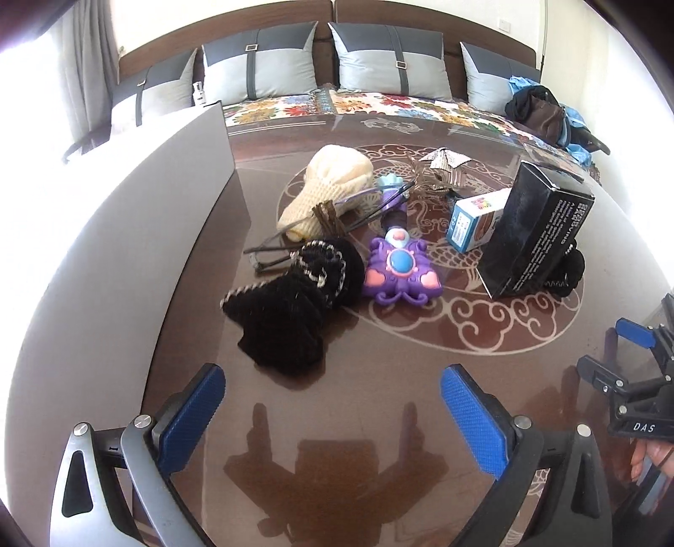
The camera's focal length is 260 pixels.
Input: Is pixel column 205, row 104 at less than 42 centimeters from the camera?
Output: yes
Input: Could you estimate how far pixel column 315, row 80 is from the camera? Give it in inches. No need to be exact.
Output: Roughly 35 inches.
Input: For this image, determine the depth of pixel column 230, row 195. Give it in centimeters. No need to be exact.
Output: That's 26 centimeters.
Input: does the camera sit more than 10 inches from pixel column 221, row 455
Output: no
